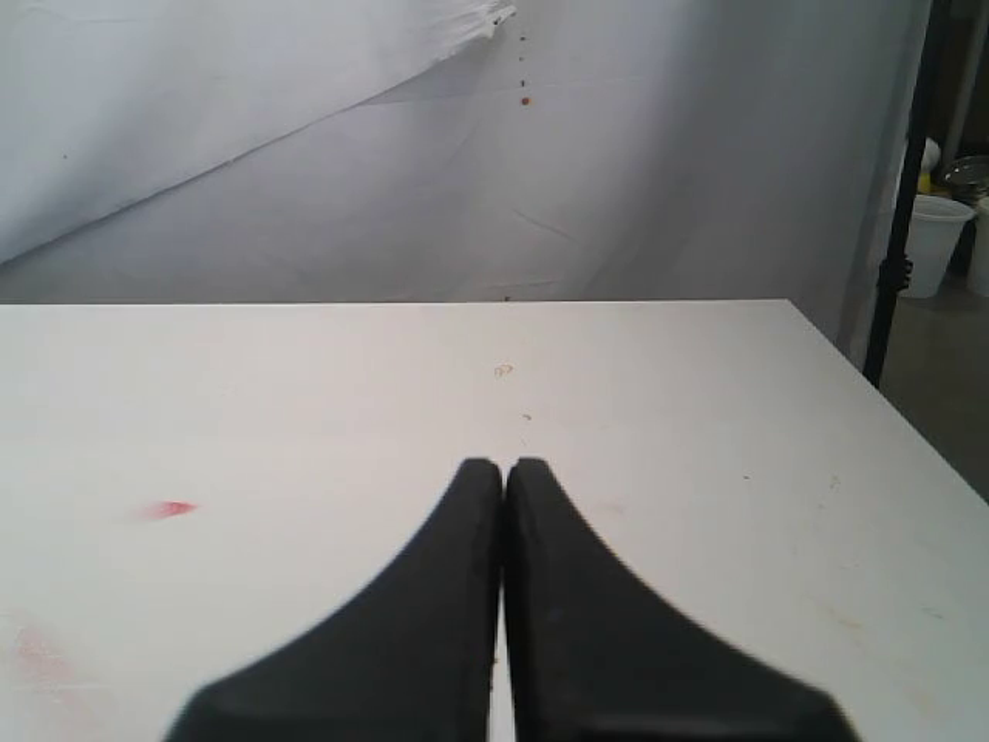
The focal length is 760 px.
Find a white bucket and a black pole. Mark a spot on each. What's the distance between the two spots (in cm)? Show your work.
White bucket: at (938, 220), depth ≈ 261.8 cm
Black pole: at (893, 271), depth ≈ 95.4 cm
Difference across the image ≈ 106.9 cm
Depth difference = 261.8 - 95.4 = 166.4 cm
Distance = √(difference across the image² + depth difference²) = √(106.9² + 166.4²) = 197.8 cm
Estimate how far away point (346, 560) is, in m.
0.401
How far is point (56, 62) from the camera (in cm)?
85.5
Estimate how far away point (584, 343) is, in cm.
63.9
